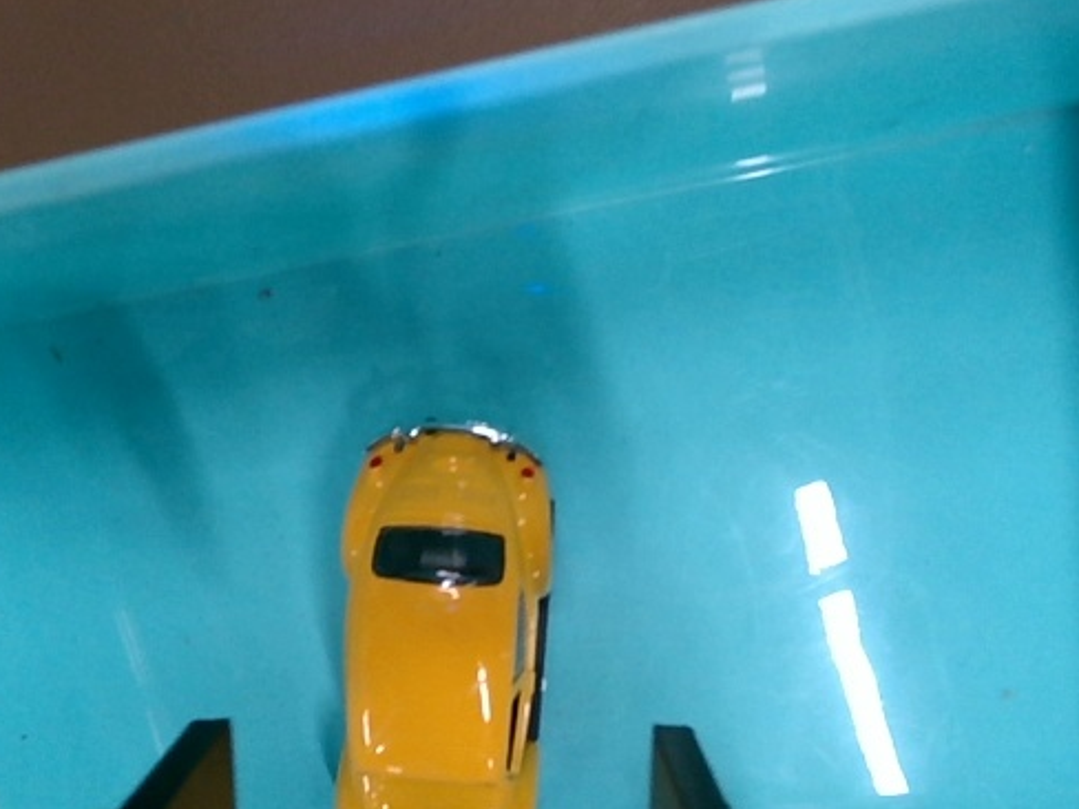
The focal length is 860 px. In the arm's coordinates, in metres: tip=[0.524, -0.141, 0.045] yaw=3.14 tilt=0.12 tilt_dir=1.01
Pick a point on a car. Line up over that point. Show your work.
Car: at (443, 653)
Spot straight below the gripper: (456, 721)
Error right in the picture ≈ -0.002 m
Error up in the picture ≈ 0.014 m
Picture right, in the arm's axes = (cos(yaw), sin(yaw)) = (cos(3.14), sin(3.14)) = (-1.000, 0.002)
Picture up, in the arm's axes = (-sin(yaw), cos(yaw)) = (-0.002, -1.000)
Move = error right × picture right + error up × picture up = -0.002 × (-1.000, 0.002) + 0.014 × (-0.002, -1.000) = (0.002, -0.014) m
Target = tip + move = (0.524, -0.141) + (0.002, -0.014) = (0.526, -0.155) m
Distance to move = √(0.002² + (-0.014)²) = 0.014 m
Lined up before the move (within 0.02 m)? 0.014 < 0.02, so yes
